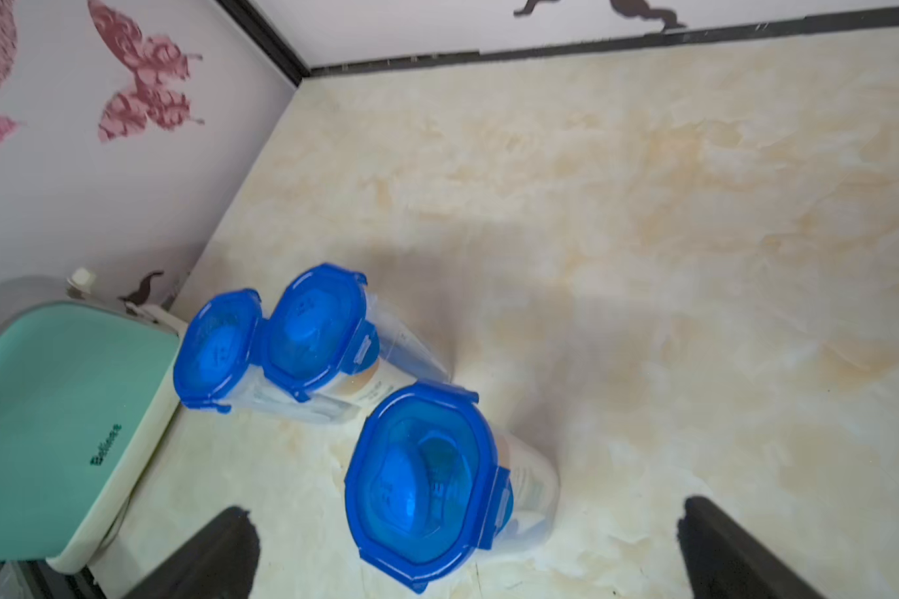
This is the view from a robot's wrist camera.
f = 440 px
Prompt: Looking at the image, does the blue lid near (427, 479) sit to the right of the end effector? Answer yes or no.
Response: No.

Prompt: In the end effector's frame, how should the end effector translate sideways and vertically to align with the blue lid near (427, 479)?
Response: Left 0.8 inches, then down 3.8 inches.

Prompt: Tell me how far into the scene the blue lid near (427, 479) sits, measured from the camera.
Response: About 8.8 inches.

